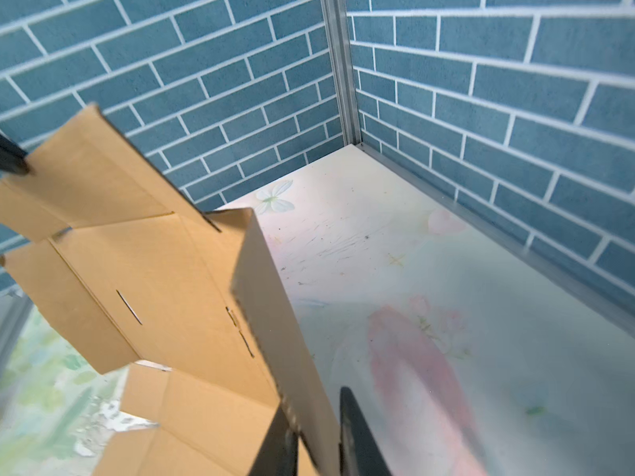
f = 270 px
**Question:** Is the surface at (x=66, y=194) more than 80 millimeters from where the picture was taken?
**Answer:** yes

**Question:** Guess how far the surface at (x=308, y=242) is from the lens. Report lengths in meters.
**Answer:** about 0.438 meters

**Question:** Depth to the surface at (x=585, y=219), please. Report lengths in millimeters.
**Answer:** about 282 millimeters

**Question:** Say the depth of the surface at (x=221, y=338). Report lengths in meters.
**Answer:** about 0.177 meters

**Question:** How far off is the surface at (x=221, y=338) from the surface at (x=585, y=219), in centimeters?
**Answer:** about 36.6 centimeters

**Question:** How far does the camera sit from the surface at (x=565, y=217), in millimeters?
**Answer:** about 300 millimeters

